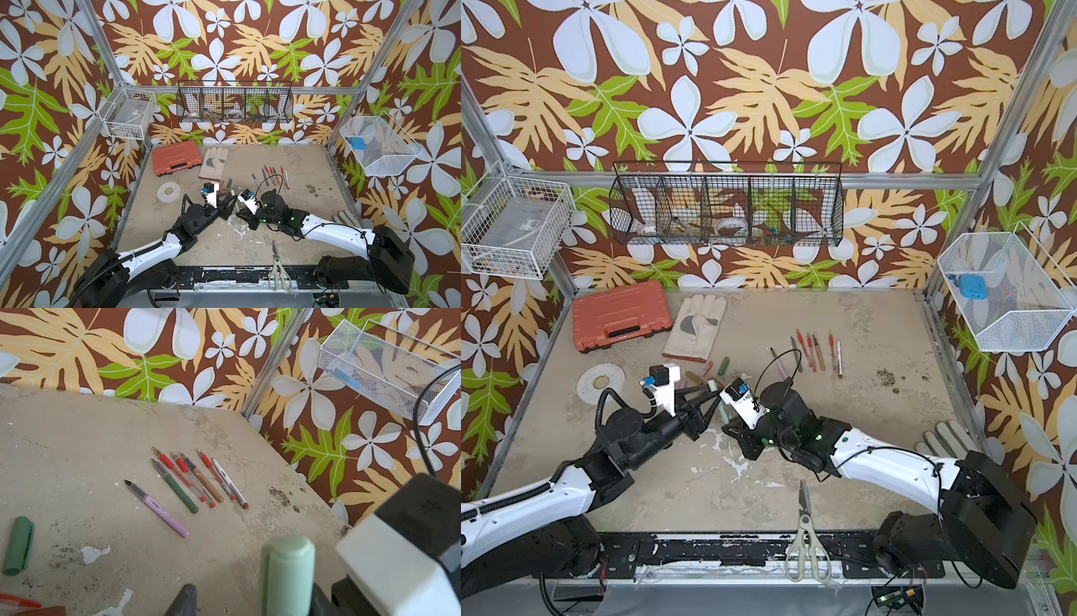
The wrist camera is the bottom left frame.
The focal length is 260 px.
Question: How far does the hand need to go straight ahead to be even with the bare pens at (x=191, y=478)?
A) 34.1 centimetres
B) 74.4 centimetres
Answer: A

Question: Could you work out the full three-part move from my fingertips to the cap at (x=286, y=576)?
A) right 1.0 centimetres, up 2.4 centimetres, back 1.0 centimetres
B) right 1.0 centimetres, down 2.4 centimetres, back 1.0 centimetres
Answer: A

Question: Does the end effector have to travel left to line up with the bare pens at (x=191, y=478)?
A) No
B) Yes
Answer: B

